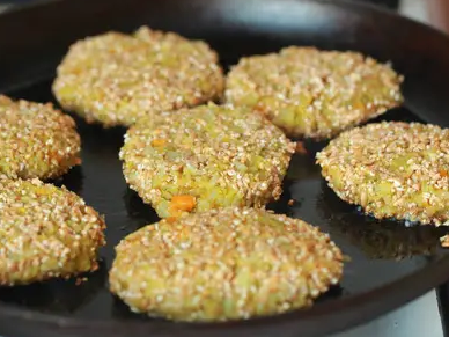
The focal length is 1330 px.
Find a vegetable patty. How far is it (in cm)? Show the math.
Position in the image: (225, 265)
Edge pixels: (109, 275), (343, 261)
Apparent size = √((343 - 109)² + (275 - 261)²) = 234 px
Physical size ≈ 8.4 cm
Distance from the camera = focal length · physical size / apparent size = 1330 · 8.4 / 234 = 47.7 cm
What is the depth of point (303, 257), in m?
0.480
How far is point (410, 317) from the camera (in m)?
0.512
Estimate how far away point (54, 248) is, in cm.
49.0
